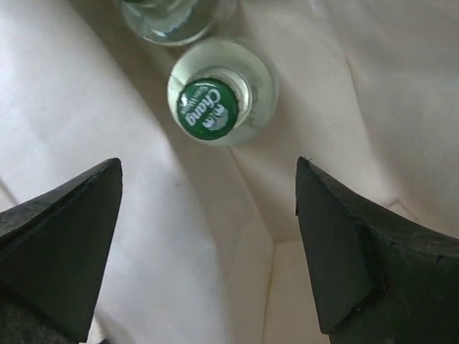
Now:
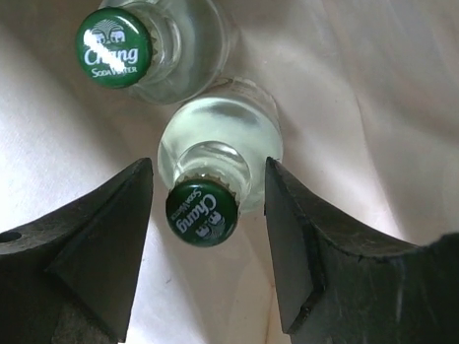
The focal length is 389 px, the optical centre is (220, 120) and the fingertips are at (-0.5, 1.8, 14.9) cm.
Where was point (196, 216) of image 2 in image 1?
[203, 109]
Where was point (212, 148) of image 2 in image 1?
[215, 69]
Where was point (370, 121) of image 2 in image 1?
[361, 79]
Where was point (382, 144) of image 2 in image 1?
[371, 98]
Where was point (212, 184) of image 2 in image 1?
[216, 82]
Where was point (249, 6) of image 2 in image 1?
out of view
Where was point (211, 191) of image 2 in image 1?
[215, 87]
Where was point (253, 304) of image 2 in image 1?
[256, 253]
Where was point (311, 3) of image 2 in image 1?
out of view
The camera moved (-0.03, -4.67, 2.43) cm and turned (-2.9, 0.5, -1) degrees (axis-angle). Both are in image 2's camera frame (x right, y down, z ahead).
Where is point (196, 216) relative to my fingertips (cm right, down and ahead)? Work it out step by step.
Same point in image 1: (203, 109)
Lens distortion: small
With the camera's turn undone = (203, 109) rotated by (2.9, -0.5, 1) degrees = (200, 89)
Shift in y = 89 - 216 = -127 px
Pixels from centre = 89 - 120 = -31 px
Depth = (focal length * move down - pixels from centre * move ahead) / shift = (389 * (-4.67) - (-31) * 2.43) / (-127) = (-1816.63 - (-75.33)) / (-127) = -1741.3 / (-127) = 13.7 cm
Right of the camera = (x - centre x) * depth / focal length = (196 - 220) * 13.7 / 389 = -0.8 cm
Down from the camera = (y - centre y) * depth / focal length = (216 - 120) * 13.7 / 389 = 3.4 cm
From the fingertips = (right, down, depth) - fingertips = (-0.8, 3.4, 13.7) - (-0.5, 1.8, 14.9) = (-0.3, 1.6, -1.2) cm
Between the fingers? yes
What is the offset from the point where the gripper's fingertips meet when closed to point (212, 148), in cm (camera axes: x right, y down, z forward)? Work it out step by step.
Same point in image 1: (215, 69)
Lens distortion: small
With the camera's turn undone = (215, 69) rotated by (2.9, -0.5, 1) degrees = (213, 49)
Shift in y = 49 - 148 = -99 px
Pixels from centre = 49 - 120 = -71 px
Depth = (focal length * move down - pixels from centre * move ahead) / shift = (389 * (-4.67) - (-71) * 2.43) / (-99) = (-1816.63 - (-172.53)) / (-99) = -1644.1 / (-99) = 16.6 cm
Right of the camera = (x - centre x) * depth / focal length = (212 - 220) * 16.6 / 389 = -0.3 cm
Down from the camera = (y - centre y) * depth / focal length = (148 - 120) * 16.6 / 389 = 1.2 cm
From the fingertips = (right, down, depth) - fingertips = (-0.3, 1.2, 16.6) - (-0.5, 1.8, 14.9) = (0.2, -0.6, 1.7) cm
Between the fingers? no
